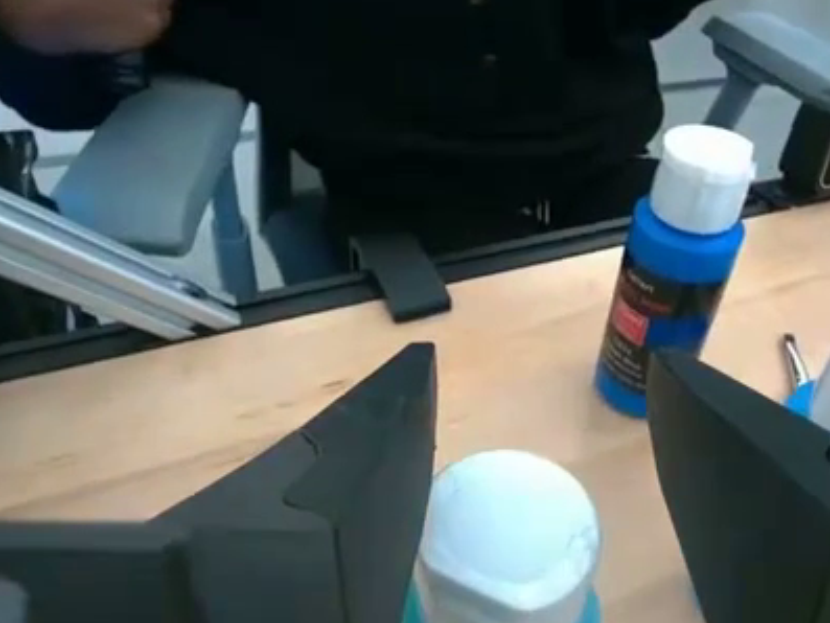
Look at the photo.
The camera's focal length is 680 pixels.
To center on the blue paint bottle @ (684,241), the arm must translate right.
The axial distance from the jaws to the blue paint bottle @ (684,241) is nine centimetres.
